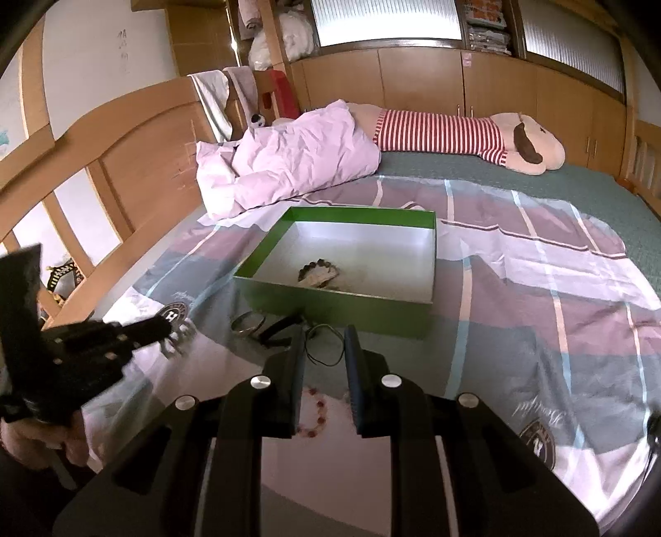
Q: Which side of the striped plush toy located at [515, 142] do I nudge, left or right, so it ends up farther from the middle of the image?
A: Left.
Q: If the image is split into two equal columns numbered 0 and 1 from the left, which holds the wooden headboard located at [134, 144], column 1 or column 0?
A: Column 0.
